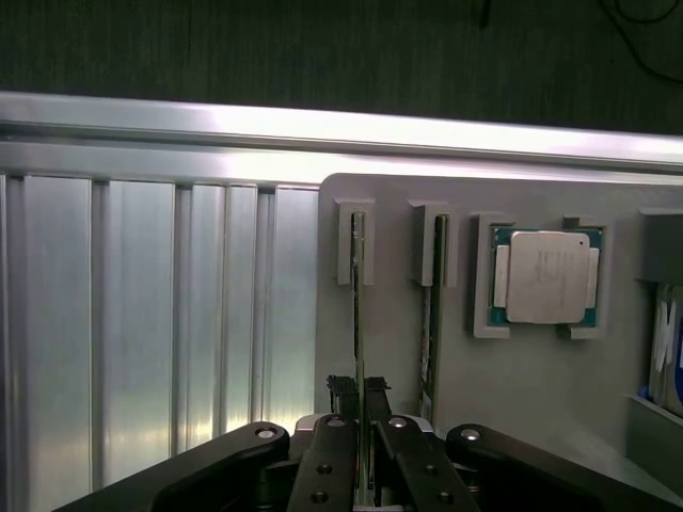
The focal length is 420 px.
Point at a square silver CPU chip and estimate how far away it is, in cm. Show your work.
Position in the image: (549, 267)
Edges: (546, 324), (550, 231)
Size in pixels = √((550 - 546)² + (324 - 231)²) = 93 px
Real size ≈ 4.2 cm
Depth = focal length · real size / size in pixels = 420 · 4.2 / 93 = 19.0 cm
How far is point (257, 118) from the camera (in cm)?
19.9
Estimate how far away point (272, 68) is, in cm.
100.5
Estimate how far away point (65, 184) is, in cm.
20.0
